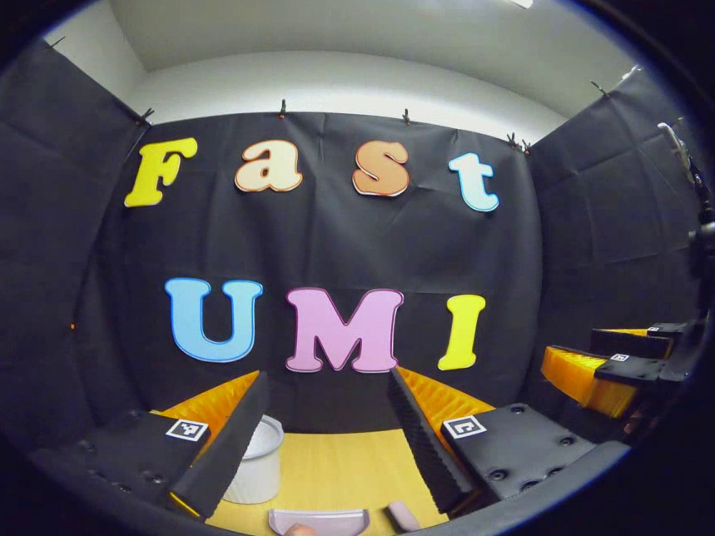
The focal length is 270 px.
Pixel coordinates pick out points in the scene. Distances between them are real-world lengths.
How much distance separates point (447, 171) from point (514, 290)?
404mm

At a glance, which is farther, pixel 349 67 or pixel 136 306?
pixel 349 67

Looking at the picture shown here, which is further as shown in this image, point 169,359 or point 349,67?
point 349,67

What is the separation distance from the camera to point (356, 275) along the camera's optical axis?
57.4cm

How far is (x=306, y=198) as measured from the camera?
56.6cm

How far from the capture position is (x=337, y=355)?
56.4 cm

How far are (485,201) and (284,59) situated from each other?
2.978 feet

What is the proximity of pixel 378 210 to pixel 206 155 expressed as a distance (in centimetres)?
46.4

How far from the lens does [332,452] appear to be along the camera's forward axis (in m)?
0.475

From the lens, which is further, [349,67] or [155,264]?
[349,67]

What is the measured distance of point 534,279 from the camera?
0.648m

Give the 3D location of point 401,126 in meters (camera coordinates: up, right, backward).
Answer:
(0.427, 0.132, -0.620)

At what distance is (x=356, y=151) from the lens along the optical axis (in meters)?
0.589

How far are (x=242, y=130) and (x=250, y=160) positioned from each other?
117mm

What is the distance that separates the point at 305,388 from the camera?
56.1 centimetres

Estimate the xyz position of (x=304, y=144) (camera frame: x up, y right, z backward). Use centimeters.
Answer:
(34.0, -12.1, -57.2)

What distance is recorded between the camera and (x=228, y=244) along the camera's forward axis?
54.1cm
